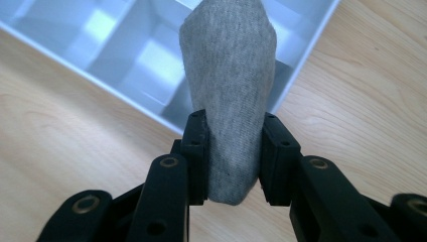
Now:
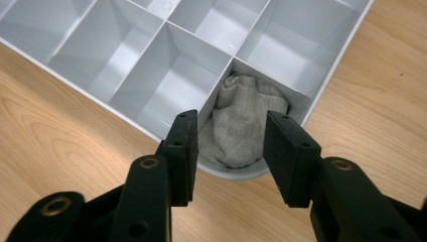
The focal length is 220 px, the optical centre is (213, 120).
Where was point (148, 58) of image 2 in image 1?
[127, 25]
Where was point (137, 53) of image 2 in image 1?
[113, 19]
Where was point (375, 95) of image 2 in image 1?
[351, 68]
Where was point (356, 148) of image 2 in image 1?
[331, 119]
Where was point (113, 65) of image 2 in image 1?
[87, 31]
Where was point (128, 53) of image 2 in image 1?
[103, 19]
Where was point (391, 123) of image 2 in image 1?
[364, 95]
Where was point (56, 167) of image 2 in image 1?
[32, 141]
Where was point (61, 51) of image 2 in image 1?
[27, 13]
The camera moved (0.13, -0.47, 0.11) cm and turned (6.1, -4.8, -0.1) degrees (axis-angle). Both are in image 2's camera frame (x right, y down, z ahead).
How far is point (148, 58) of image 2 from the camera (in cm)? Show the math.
In image 1: (127, 25)
Lens distortion: small
Corrected for the turn = (127, 25) rotated by (-6.1, 4.8, 0.1) degrees = (151, 54)
Shift in y = 54 − 58 = -4 px, too small to triangulate
Depth ≈ 17.8 cm
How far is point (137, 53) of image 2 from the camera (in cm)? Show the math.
In image 1: (113, 19)
Lens distortion: small
Corrected for the turn = (113, 19) rotated by (-6.1, 4.8, 0.1) degrees = (138, 49)
Shift in y = 49 − 53 = -4 px, too small to triangulate
Depth ≈ 22.8 cm
